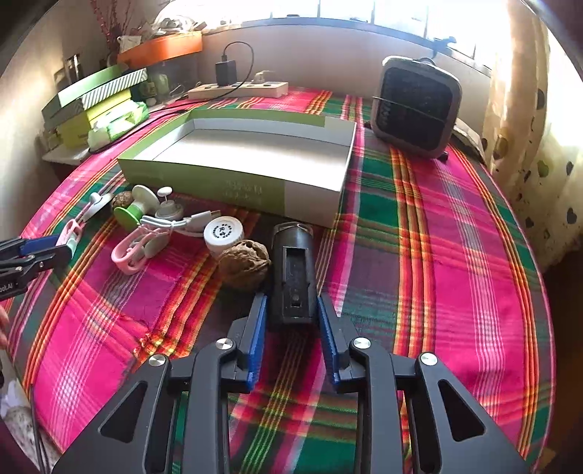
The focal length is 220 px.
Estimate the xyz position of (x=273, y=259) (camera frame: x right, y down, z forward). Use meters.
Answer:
(-0.009, 0.008, 0.123)

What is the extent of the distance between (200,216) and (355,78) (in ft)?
1.814

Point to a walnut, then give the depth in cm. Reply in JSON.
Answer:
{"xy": [244, 264], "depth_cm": 11.7}

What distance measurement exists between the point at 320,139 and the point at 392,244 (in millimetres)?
166

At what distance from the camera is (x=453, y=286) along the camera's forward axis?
0.135m

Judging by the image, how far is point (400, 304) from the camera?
0.129 metres

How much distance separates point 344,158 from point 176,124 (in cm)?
23.4

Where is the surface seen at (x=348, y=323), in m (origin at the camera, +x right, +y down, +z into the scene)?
(0.025, 0.034, 0.090)

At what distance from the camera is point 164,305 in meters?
0.125

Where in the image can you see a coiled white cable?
(175, 222)

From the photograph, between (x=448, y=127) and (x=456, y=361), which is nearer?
(x=456, y=361)

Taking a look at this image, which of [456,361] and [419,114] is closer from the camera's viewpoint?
[456,361]

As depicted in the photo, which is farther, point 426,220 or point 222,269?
point 426,220

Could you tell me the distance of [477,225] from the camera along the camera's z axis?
17.9cm

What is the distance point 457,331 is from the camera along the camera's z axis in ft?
0.370

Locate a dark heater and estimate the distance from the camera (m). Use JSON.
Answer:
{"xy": [415, 106], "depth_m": 0.211}

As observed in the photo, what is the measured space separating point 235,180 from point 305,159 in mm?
98

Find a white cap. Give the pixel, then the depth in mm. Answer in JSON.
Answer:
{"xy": [223, 233], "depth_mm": 141}

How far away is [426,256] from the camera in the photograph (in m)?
0.153

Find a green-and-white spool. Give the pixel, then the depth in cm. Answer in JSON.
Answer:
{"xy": [136, 208], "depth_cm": 15.1}

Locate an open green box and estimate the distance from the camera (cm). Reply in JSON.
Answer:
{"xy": [237, 153], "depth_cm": 23.7}

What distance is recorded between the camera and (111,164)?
0.829ft

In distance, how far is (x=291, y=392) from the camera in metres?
0.098
